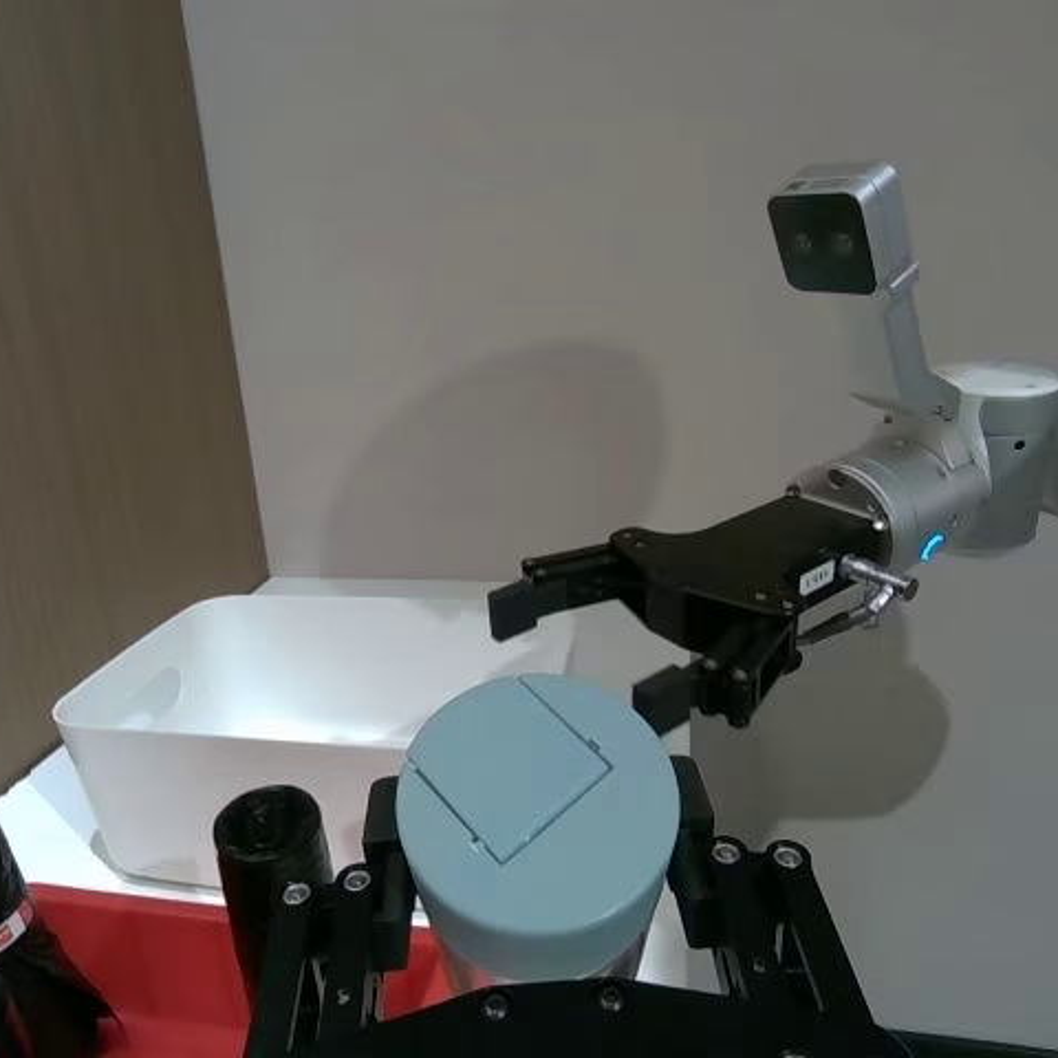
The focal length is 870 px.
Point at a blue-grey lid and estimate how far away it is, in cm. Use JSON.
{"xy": [536, 787], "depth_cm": 15.7}
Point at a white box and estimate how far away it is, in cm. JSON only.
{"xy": [254, 693], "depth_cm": 67.6}
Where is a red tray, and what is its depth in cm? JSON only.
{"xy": [159, 959], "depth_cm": 40.8}
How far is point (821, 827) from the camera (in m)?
1.029
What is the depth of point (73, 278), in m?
0.708
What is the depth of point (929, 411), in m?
0.364
